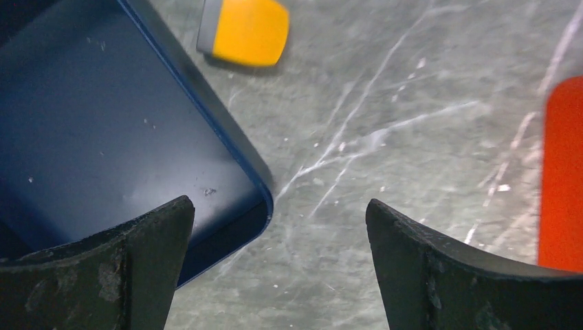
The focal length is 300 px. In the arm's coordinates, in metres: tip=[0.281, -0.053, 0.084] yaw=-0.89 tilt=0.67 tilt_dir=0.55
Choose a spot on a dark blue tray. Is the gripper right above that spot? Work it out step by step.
Dark blue tray: pixel (124, 139)
Going straight down, the gripper lands at: (272, 167)
Gap right in the image ≈ -0.105 m
Gap up in the image ≈ 0.022 m
Image right, in the arm's axes = (cos(yaw), sin(yaw)) = (cos(-0.89), sin(-0.89)) = (0.629, -0.777)
Image up, in the arm's axes = (-sin(yaw), cos(yaw)) = (0.777, 0.629)
Move = gap right × image right + gap up × image up = -0.105 × (0.629, -0.777) + 0.022 × (0.777, 0.629) = (-0.049, 0.095) m
Goal = tip + move = (0.281, -0.053) + (-0.049, 0.095) = (0.232, 0.042) m
Distance to move = √((-0.049)² + 0.095²) = 0.107 m
Lined up (within 0.02 m)? 0.107 ≥ 0.02, so no
